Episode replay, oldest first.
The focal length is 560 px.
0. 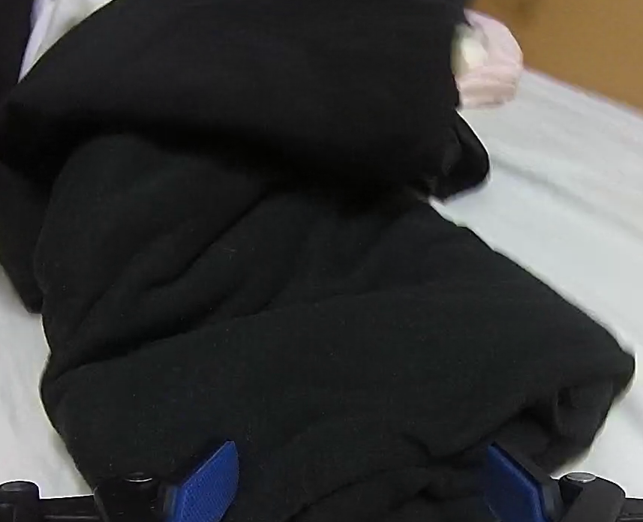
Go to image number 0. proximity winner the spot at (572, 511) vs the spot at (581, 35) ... the spot at (572, 511)
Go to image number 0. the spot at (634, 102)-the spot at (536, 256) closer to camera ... the spot at (536, 256)
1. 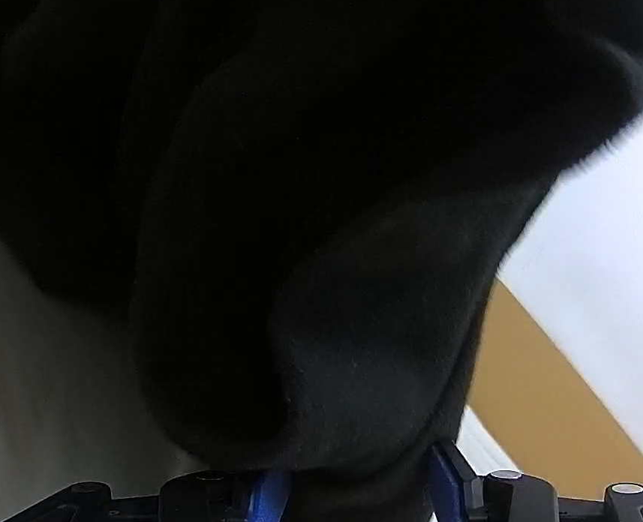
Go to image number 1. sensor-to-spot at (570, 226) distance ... 41.7 inches
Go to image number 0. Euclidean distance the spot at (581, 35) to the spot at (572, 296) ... 30.9 inches
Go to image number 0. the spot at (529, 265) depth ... 13.3 inches
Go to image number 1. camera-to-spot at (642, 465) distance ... 32.4 inches
